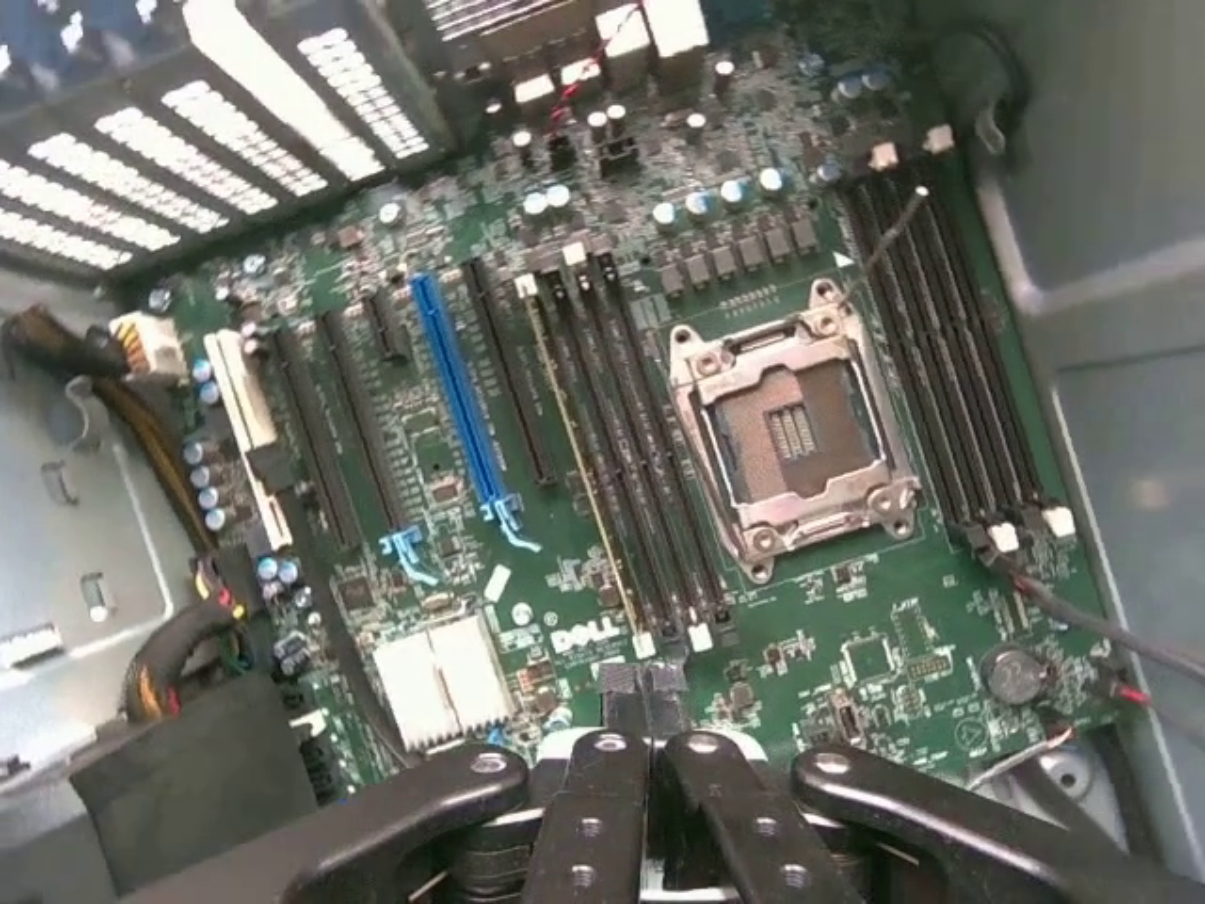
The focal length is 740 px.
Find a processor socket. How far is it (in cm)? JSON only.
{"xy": [784, 405], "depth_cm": 28.1}
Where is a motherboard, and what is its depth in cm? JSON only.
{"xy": [659, 381], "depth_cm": 28.6}
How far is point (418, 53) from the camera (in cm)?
24.7
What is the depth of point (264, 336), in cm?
28.7
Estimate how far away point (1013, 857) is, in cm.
8.0
